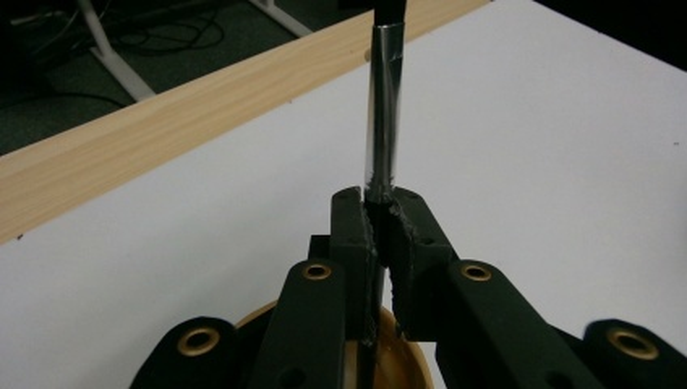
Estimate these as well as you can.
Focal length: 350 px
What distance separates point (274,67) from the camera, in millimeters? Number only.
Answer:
367
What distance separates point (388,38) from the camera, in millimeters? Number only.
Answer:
80
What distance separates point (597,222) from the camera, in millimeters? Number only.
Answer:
261
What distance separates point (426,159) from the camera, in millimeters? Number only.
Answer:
281
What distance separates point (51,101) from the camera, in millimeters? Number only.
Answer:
1251
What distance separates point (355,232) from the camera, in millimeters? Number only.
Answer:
84
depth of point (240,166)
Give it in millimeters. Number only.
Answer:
257
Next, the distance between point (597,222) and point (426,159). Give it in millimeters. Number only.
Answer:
134
